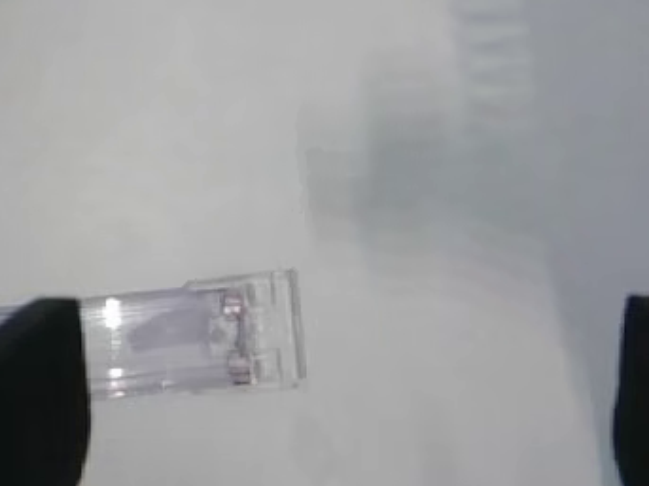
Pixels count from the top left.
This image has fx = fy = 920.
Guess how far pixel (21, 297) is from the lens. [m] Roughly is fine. 0.32
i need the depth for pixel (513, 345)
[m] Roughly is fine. 0.32
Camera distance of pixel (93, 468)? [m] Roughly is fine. 0.33
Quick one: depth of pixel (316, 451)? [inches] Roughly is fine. 13
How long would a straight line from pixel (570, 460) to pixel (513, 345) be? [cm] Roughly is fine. 5
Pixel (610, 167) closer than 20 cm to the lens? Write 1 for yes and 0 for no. 0
